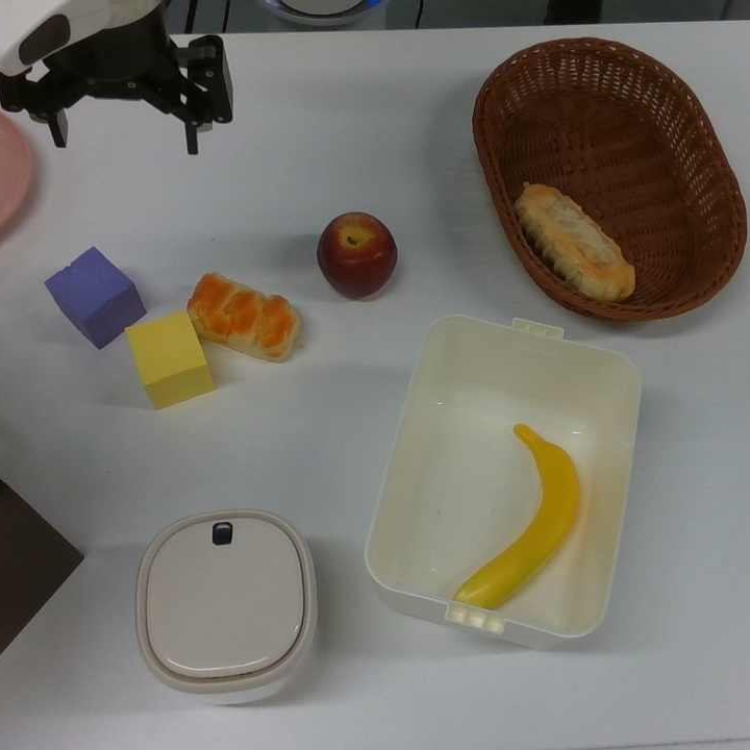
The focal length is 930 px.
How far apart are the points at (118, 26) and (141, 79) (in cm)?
7.3
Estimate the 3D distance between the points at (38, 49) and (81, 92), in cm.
11.3
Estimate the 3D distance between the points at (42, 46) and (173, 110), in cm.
13.9
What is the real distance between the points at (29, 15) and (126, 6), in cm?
5.5
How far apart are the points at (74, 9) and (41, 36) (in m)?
0.02
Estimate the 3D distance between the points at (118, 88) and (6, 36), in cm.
14.1
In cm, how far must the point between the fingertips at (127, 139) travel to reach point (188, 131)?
5.5
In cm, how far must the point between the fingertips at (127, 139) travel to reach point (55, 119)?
5.6
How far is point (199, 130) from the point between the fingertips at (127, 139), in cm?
6.0
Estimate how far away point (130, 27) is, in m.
0.53
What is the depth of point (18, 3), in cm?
47.3
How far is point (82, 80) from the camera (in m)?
0.59
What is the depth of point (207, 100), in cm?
62.5
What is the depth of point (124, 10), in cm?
51.0
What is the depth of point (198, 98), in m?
0.65
